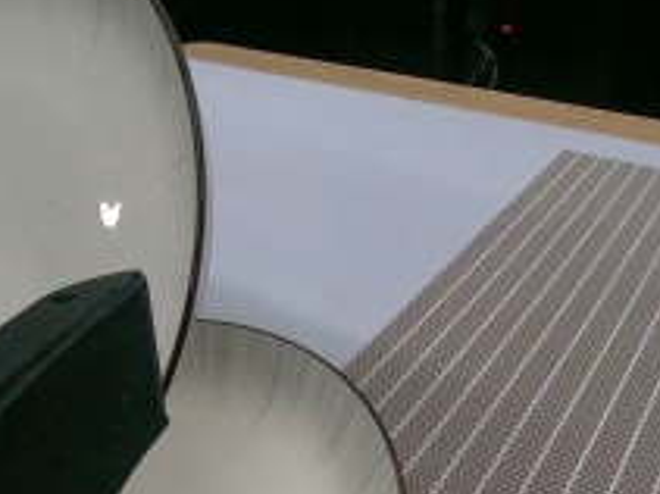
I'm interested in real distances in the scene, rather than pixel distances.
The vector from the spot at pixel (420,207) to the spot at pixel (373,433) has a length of twenty-one centimetres.
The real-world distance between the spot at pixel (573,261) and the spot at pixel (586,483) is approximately thirteen centimetres.
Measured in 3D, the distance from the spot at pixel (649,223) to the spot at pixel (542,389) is fourteen centimetres.
